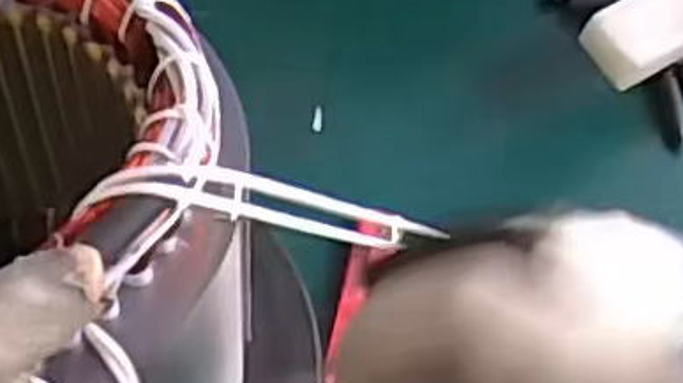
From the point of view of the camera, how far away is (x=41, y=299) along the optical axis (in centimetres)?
21.4

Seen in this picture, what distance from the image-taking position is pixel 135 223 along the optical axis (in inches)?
9.18

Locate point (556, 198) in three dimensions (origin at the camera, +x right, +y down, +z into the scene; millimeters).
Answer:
(95, 3, 471)

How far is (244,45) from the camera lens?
498mm

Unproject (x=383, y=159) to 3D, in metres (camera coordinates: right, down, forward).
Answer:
(0.019, -0.014, 0.478)

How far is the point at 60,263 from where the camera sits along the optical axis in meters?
0.218

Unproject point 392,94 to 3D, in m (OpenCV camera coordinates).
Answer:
(0.024, -0.045, 0.492)

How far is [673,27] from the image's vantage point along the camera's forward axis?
0.472 m

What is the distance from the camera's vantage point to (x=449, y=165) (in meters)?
0.473

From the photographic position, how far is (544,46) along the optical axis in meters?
0.509

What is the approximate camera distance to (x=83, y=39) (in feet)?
1.014

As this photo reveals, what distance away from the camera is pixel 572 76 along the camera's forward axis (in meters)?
0.499
